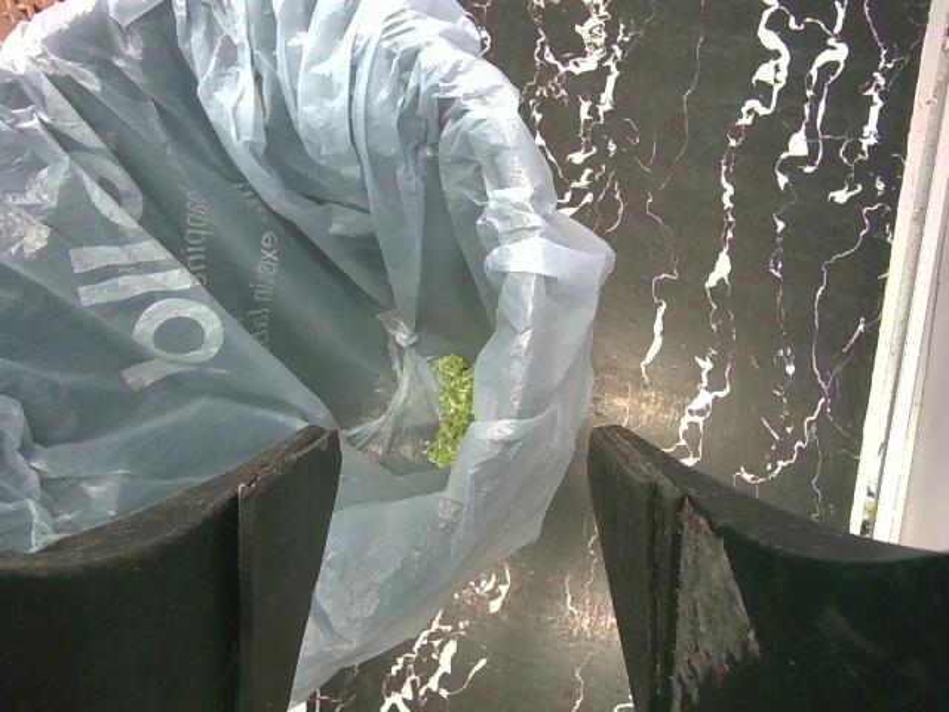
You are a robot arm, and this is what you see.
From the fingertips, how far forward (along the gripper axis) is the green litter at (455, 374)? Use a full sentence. Along the tool axis, the green litter at (455, 374) sits beyond the tool tip by 7.1 in.
